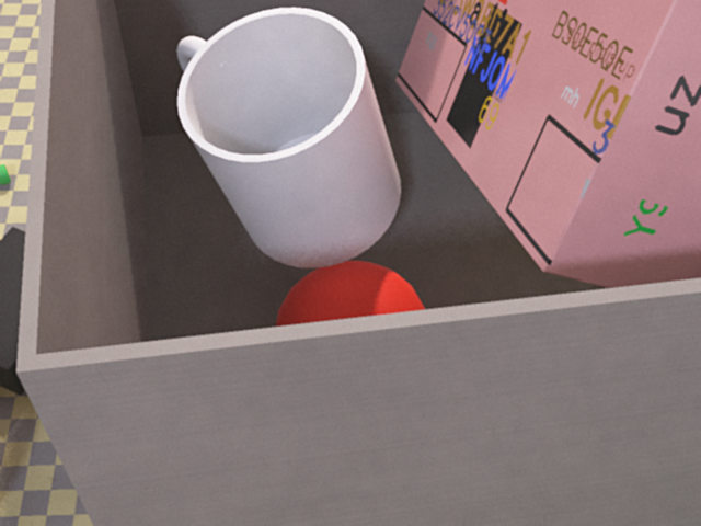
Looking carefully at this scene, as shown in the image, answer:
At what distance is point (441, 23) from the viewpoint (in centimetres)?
44.4

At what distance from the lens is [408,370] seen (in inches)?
9.65

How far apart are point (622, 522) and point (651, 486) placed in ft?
0.114

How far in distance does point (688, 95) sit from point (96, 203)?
0.688ft

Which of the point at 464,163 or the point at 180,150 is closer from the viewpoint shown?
the point at 464,163

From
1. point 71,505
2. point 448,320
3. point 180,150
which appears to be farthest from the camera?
point 180,150

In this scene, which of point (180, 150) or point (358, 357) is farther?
point (180, 150)

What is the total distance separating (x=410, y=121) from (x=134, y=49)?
174 mm

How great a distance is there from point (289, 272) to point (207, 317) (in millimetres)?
52

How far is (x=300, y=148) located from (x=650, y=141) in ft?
0.431

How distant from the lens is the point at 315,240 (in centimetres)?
40.8

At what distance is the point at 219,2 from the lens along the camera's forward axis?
1.629 feet

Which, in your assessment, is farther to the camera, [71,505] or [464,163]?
[71,505]

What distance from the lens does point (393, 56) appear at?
54.6 cm

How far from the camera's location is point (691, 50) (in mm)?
272

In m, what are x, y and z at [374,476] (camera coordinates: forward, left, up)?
(0.296, -0.008, -0.068)

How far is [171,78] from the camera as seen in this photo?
20.96 inches

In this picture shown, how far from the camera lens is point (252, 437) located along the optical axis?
0.262m

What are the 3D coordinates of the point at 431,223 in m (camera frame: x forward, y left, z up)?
(0.531, -0.046, 0.023)

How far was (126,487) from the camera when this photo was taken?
0.898ft

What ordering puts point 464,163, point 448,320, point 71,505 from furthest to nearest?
point 71,505 > point 464,163 > point 448,320

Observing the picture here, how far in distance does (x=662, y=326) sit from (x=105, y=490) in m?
0.166

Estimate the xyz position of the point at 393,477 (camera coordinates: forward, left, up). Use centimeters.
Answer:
(29.9, -1.4, -6.9)
